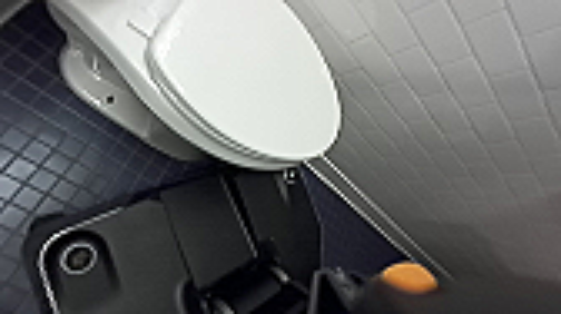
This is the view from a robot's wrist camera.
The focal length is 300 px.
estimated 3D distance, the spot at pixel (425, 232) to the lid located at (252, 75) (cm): 131.0
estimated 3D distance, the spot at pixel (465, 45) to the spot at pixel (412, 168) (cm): 54.1
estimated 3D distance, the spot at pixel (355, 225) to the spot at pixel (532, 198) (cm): 74.2
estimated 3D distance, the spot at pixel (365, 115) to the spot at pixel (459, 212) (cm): 63.3
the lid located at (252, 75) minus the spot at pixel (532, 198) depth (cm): -37.4
